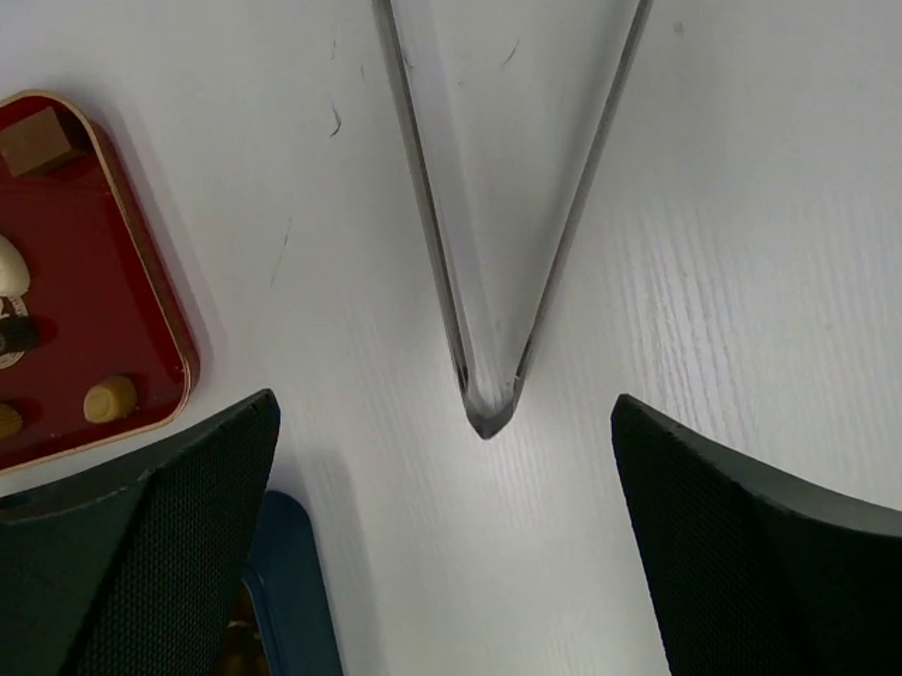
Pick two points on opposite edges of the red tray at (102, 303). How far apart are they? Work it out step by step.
Actual size ≈ 15.6 cm
Edge pixels: (99, 128), (99, 442)
Apparent size = 442 - 128 = 314 px
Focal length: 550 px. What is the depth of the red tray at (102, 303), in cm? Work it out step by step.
Depth = focal length × actual size / apparent size = 550 × 15.6 / 314 = 27.3 cm
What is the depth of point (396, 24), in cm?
23.7
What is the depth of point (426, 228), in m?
0.253
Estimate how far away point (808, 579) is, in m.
0.066
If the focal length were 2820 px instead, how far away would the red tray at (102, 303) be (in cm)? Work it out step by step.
Depth = focal length × actual size / apparent size = 2820 × 15.6 / 314 = 140.1 cm
